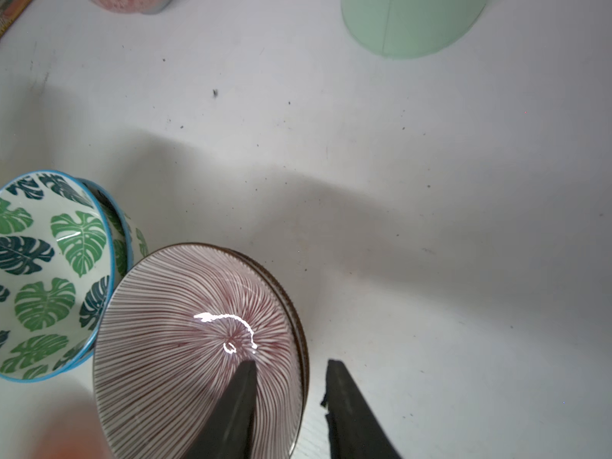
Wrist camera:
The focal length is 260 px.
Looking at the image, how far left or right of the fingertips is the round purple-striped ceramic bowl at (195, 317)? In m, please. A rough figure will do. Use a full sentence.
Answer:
Compared with the fingertips, the round purple-striped ceramic bowl at (195, 317) sits off to the side by 0.06 metres left.
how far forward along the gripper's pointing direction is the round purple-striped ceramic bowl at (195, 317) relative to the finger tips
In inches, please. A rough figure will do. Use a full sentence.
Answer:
Looking down the gripper's axis, the fingertips are behind the round purple-striped ceramic bowl at (195, 317) by 2 inches.
